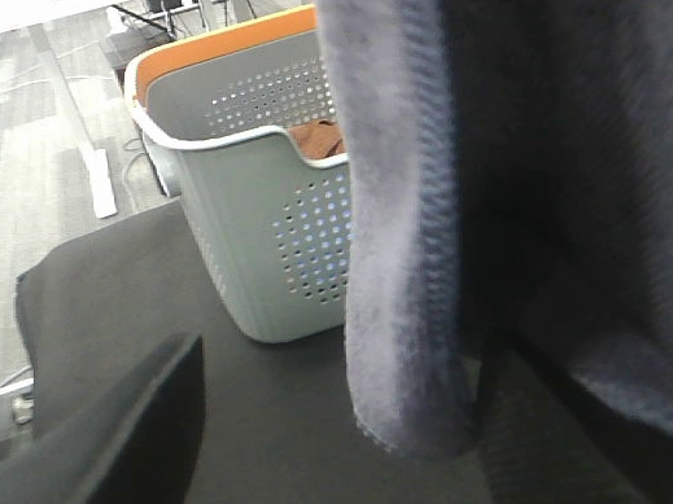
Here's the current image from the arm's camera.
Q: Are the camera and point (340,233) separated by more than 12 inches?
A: yes
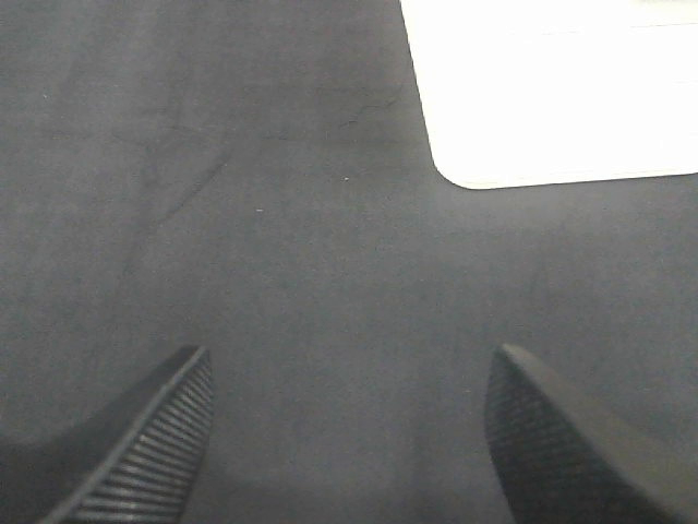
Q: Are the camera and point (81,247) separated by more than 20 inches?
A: no
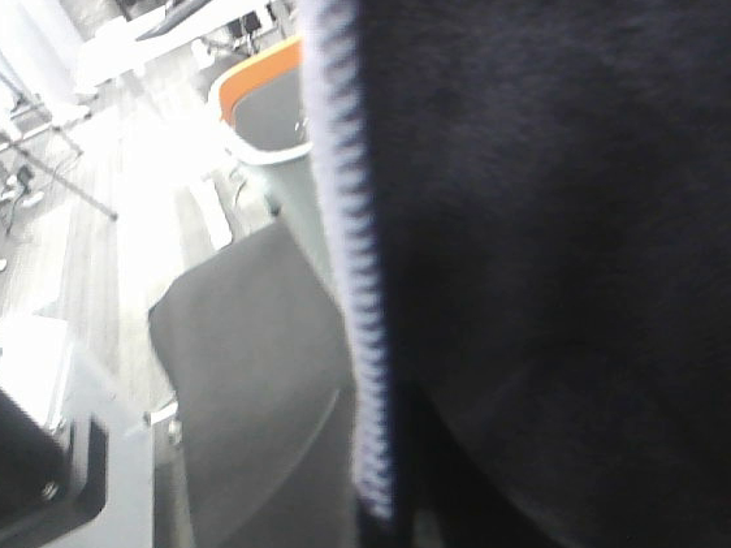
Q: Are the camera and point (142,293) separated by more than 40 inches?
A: yes
